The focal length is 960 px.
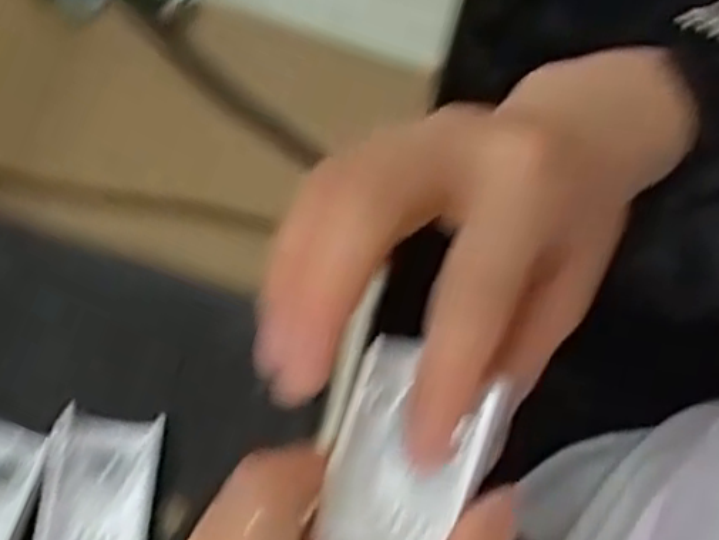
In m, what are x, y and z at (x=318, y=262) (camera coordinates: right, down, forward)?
(-0.010, -0.002, 0.228)

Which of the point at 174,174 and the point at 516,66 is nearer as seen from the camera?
the point at 174,174

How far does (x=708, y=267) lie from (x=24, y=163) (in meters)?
0.277

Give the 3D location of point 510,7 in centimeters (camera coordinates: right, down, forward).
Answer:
(12.2, -21.4, 79.6)

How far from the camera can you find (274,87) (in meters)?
0.460

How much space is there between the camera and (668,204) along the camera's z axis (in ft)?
1.052

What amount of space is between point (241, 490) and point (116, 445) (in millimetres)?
144

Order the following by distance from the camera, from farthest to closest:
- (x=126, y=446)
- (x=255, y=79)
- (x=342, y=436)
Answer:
(x=255, y=79)
(x=126, y=446)
(x=342, y=436)

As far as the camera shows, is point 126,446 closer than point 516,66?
Yes

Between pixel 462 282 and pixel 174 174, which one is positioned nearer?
pixel 462 282

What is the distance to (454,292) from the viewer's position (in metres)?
0.226

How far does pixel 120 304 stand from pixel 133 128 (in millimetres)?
75

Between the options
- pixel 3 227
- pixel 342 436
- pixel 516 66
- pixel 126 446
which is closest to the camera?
pixel 342 436

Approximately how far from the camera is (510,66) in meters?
0.734

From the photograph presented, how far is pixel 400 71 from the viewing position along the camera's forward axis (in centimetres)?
44.4

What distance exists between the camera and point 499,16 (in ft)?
2.636

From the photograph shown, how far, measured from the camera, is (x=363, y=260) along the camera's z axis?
227mm

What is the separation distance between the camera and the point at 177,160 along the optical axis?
0.401 meters

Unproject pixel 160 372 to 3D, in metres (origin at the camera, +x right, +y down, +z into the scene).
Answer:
(-0.078, 0.040, 0.371)

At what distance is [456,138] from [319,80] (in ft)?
0.736

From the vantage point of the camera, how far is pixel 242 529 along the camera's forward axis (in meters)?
0.203

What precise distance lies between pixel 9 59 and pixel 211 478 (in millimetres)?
193
